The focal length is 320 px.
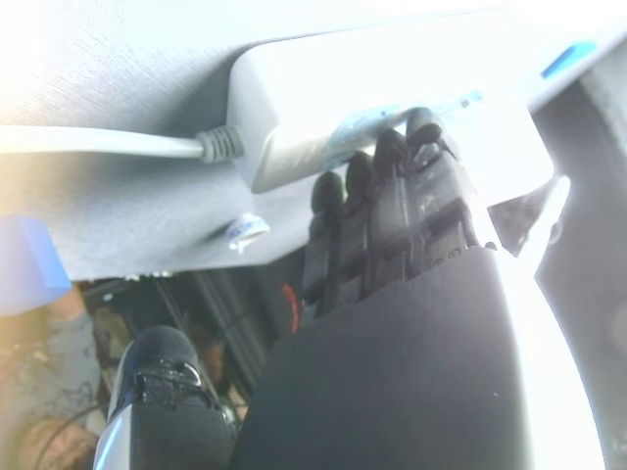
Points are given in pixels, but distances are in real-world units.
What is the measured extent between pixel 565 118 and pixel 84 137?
699 millimetres

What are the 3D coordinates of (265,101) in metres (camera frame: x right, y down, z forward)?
(-0.023, -0.049, 0.106)

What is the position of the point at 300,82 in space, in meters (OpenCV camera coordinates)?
(-0.012, -0.056, 0.109)

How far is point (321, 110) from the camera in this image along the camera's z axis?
110 mm

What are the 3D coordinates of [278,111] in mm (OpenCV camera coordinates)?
(-18, -45, 105)

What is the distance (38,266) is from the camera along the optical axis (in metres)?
0.133

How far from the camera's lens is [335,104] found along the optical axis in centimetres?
11.2

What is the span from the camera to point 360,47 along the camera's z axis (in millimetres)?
123

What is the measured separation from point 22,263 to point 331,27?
0.514ft

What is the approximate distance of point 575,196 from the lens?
596mm

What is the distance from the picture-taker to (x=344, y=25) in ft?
0.402

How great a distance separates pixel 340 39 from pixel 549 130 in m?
0.631

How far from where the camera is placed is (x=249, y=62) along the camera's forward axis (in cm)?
10.7

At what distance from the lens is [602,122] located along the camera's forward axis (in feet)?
1.718

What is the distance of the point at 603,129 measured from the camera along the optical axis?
0.527 meters
